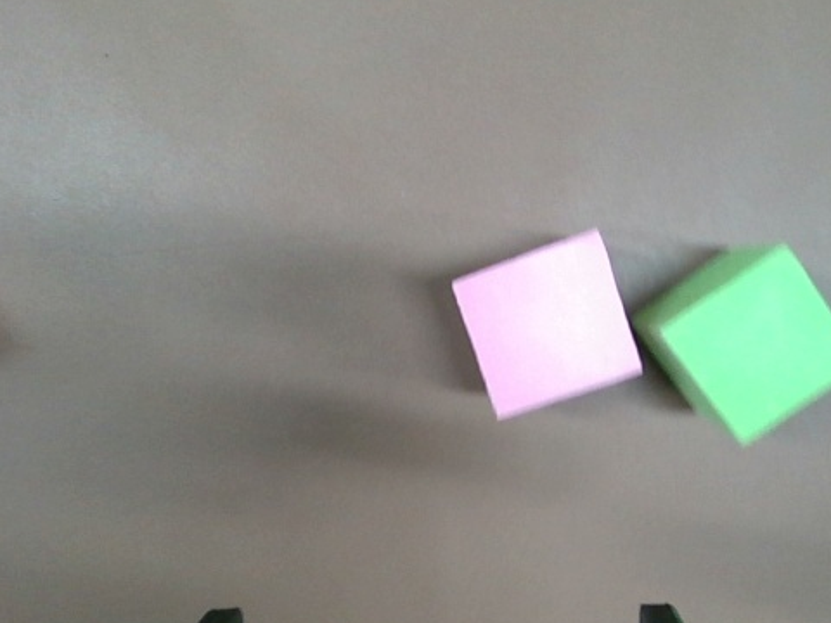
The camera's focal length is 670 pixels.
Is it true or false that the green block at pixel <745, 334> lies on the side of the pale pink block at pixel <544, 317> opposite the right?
false
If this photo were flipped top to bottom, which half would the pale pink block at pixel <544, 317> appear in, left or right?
right
